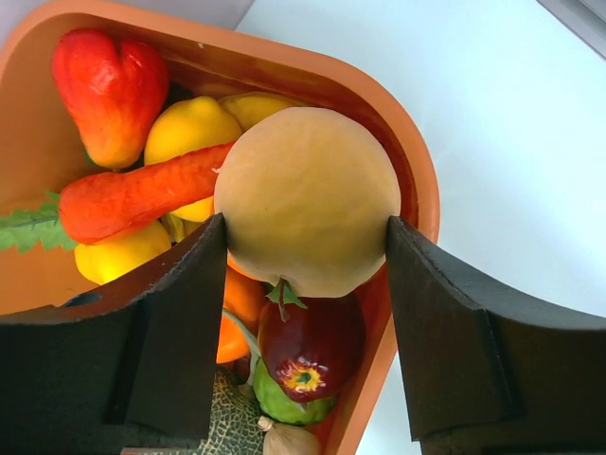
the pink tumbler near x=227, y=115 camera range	no pink tumbler visible
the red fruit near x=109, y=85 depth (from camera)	20.2 cm
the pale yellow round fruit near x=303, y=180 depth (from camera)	12.9 cm
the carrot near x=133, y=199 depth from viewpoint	20.1 cm
